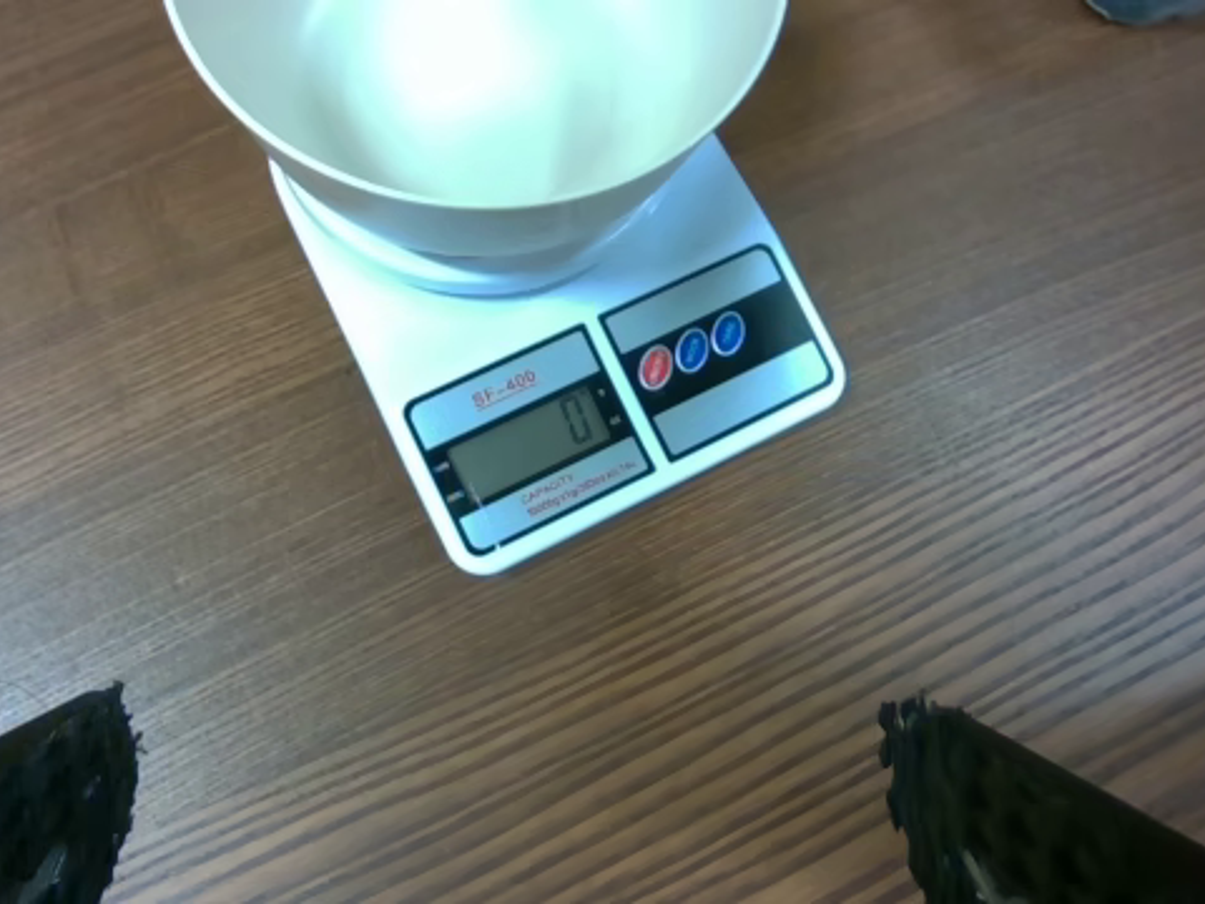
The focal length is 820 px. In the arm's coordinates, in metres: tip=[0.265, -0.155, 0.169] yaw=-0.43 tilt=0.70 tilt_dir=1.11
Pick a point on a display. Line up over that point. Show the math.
Display: pixel (520, 448)
Going straight down, the gripper lands at: (508, 689)
Offset right in the picture ≈ 0.002 m
Offset up in the picture ≈ 0.077 m
Picture right, in the arm's axes = (cos(yaw), sin(yaw)) = (cos(-0.43), sin(-0.43)) = (0.909, -0.417)
Picture up, in the arm's axes = (-sin(yaw), cos(yaw)) = (0.417, 0.909)
Move = offset right · picture right + offset up · picture up = 0.002 · (0.909, -0.417) + 0.077 · (0.417, 0.909) = (0.034, 0.069) m
Target = tip + move = (0.265, -0.155) + (0.034, 0.069) = (0.299, -0.086) m
Distance to move = √(0.034² + 0.069²) = 0.077 m
Lined up before moving (within 0.02 m)? 0.077 ≥ 0.02, so no
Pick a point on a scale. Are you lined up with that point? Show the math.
Scale: pixel (576, 387)
Going straight down, the gripper lands at: (508, 689)
Offset right in the picture ≈ 0.020 m
Offset up in the picture ≈ 0.097 m
Picture right, in the arm's axes = (cos(yaw), sin(yaw)) = (cos(-0.43), sin(-0.43)) = (0.909, -0.417)
Picture up, in the arm's axes = (-sin(yaw), cos(yaw)) = (0.417, 0.909)
Move = offset right · picture right + offset up · picture up = 0.020 · (0.909, -0.417) + 0.097 · (0.417, 0.909) = (0.059, 0.080) m
Target = tip + move = (0.265, -0.155) + (0.059, 0.080) = (0.324, -0.075) m
Distance to move = √(0.059² + 0.080²) = 0.099 m
Lined up (within 0.02 m)? 0.099 ≥ 0.02, so no
